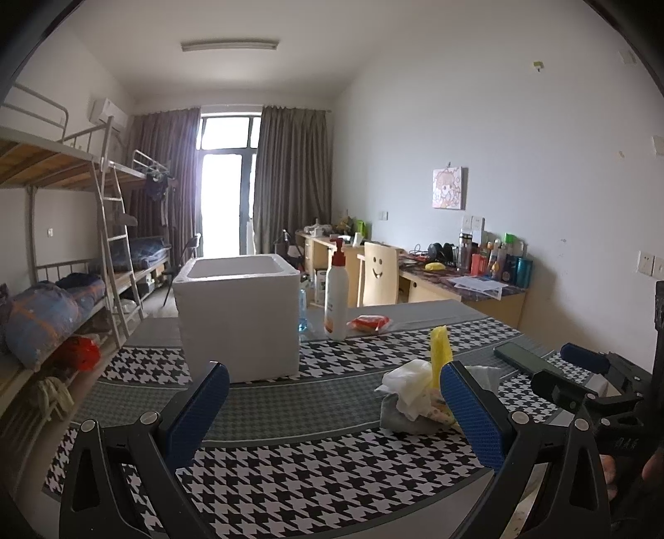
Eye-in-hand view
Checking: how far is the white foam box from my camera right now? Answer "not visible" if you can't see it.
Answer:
32 cm.
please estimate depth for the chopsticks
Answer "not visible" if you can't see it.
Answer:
not visible
